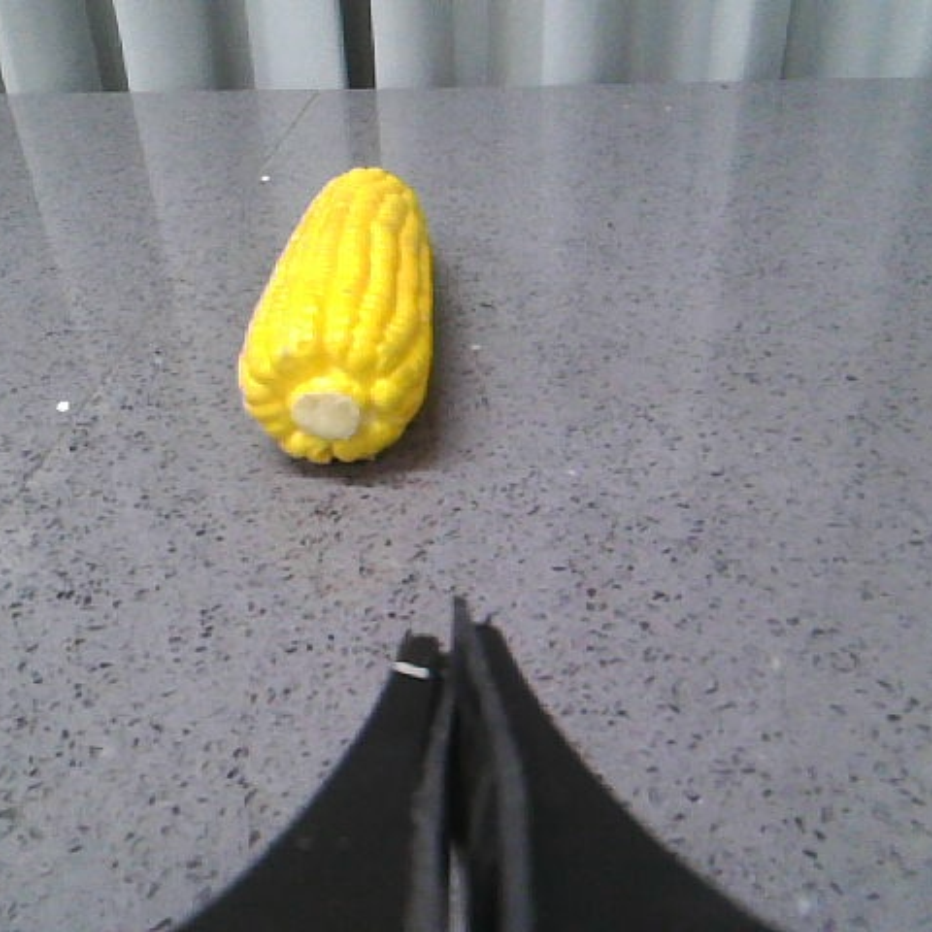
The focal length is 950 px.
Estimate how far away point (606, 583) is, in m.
0.22
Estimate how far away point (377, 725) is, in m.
0.09
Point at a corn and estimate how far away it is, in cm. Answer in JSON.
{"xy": [334, 364], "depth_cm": 24.0}
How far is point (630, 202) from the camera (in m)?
0.44
